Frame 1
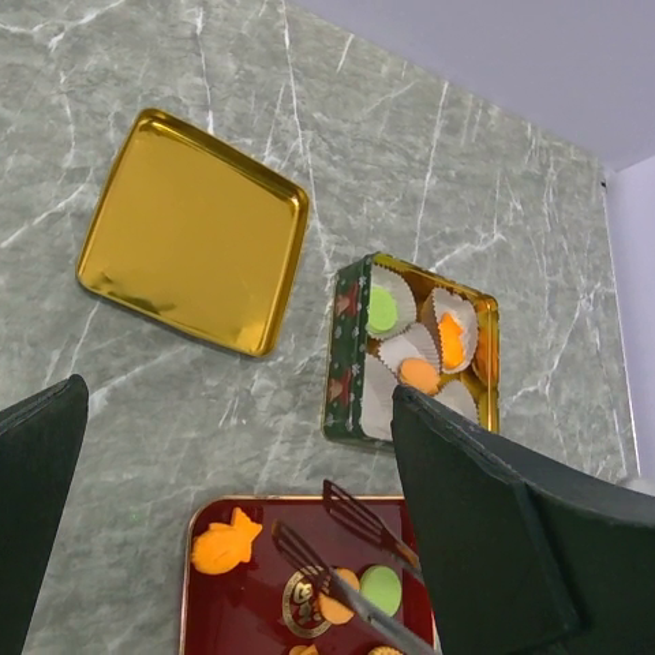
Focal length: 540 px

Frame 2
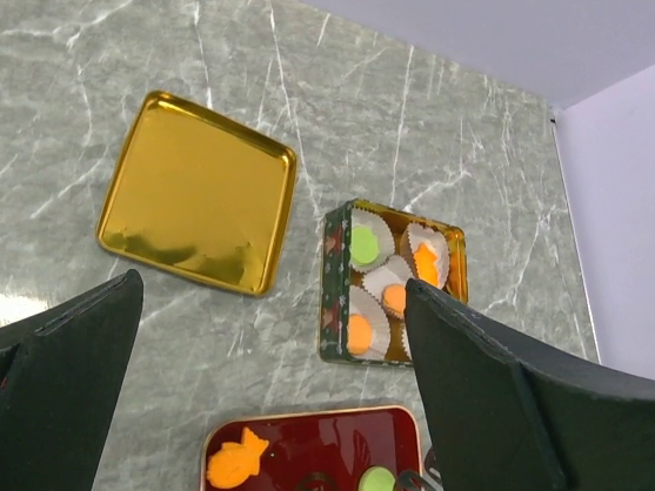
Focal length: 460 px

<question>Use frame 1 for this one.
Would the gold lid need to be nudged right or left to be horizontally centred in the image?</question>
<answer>right</answer>
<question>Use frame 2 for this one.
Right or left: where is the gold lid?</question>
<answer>left</answer>
